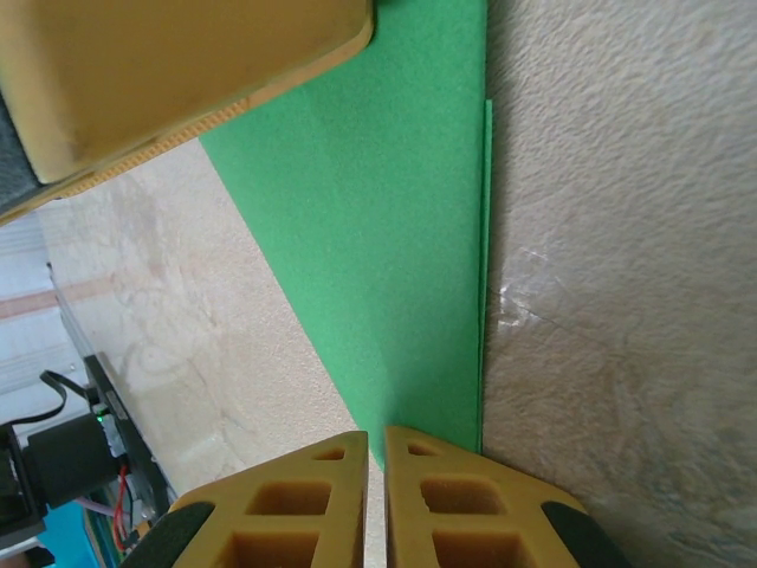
The remaining forward travel before the fingers are even with the green sheet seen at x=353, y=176 is 1.1 cm.
The TCP must translate sideways to align with the green sheet, by 0.5 cm to the left.
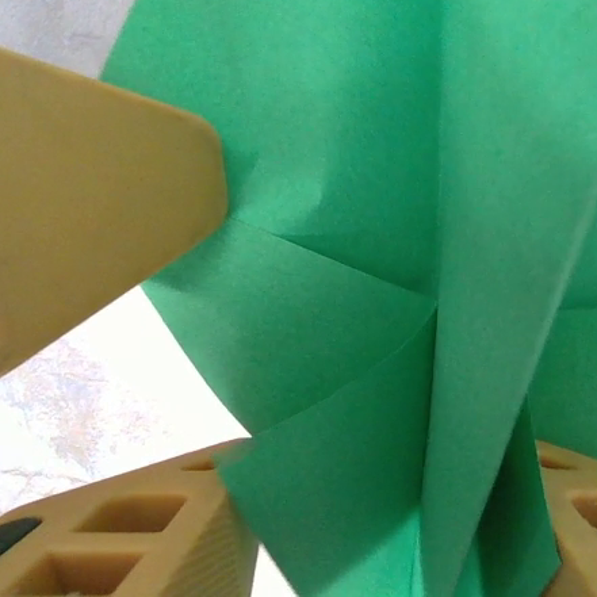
The remaining forward travel before the fingers are even with the green sheet seen at x=425, y=110 is 2.4 cm.
The TCP must translate sideways to align with the green sheet seen at x=425, y=110, by 0.7 cm to the right.
